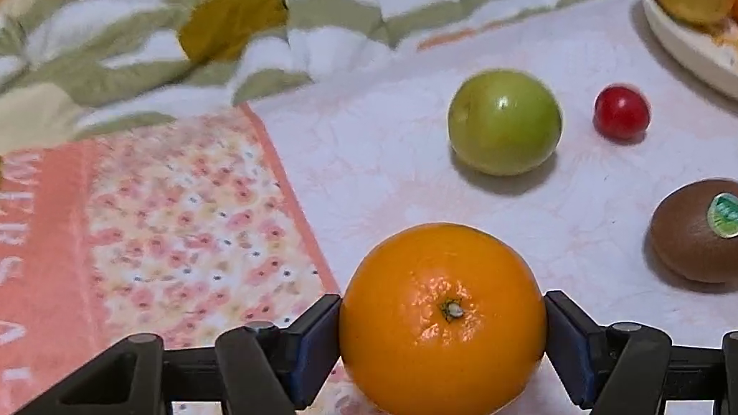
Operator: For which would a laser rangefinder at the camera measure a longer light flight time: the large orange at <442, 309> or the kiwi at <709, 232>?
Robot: the kiwi
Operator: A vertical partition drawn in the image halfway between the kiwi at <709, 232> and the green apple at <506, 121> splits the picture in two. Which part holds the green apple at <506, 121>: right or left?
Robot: left
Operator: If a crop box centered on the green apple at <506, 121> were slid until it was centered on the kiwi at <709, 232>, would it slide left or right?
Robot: right
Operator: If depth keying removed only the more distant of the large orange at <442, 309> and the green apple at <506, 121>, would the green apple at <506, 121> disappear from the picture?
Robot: yes
